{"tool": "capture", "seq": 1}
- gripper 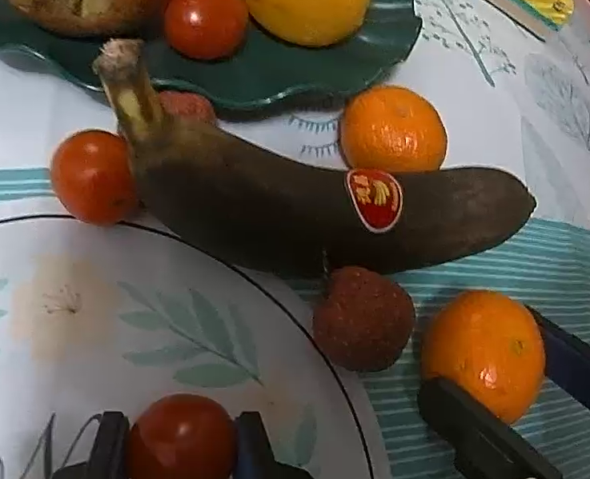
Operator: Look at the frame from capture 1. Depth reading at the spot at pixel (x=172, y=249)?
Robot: 149mm.
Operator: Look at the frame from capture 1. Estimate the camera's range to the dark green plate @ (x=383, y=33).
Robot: 215mm.
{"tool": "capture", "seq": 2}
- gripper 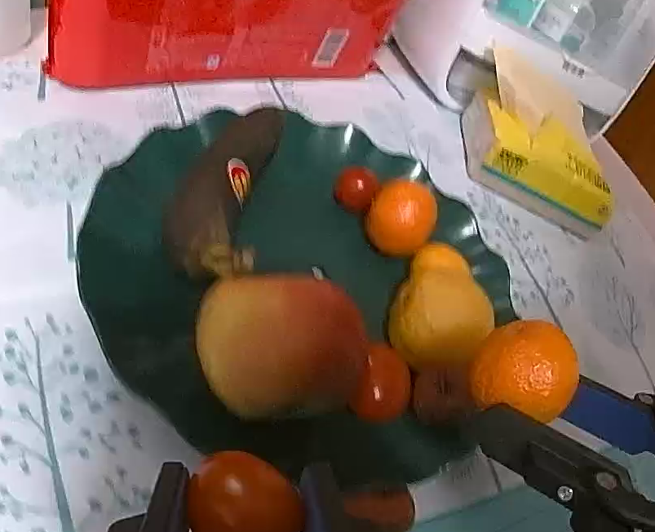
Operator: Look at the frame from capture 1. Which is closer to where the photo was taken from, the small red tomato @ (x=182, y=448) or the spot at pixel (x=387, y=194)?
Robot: The small red tomato @ (x=182, y=448).
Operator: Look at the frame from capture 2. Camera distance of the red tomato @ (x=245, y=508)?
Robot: 95mm.
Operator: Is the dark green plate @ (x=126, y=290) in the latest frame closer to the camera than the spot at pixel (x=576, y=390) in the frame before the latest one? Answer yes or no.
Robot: No.
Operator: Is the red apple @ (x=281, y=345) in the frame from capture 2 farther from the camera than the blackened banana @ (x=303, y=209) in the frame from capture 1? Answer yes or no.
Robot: Yes.
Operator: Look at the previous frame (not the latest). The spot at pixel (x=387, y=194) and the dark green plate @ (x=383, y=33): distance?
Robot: 107mm.
